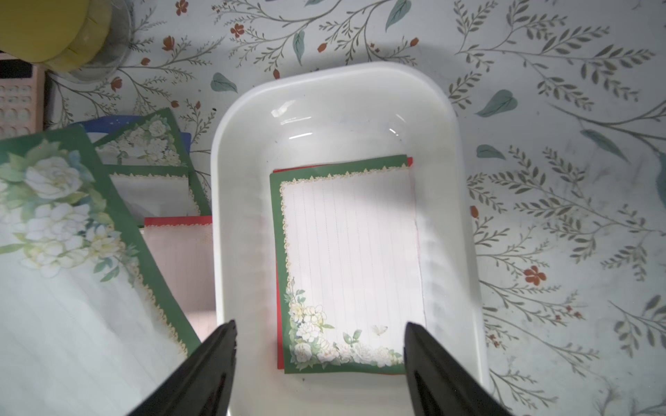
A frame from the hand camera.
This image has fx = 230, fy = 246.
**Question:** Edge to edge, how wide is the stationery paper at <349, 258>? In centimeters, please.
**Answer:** roughly 12.5 cm

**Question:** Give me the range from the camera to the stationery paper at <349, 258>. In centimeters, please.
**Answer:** Depth: 20.5 cm.

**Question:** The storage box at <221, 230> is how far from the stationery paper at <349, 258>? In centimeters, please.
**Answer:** Close to 10.7 cm.

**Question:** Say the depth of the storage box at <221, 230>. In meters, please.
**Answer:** The camera is 0.167 m from the storage box at <221, 230>.

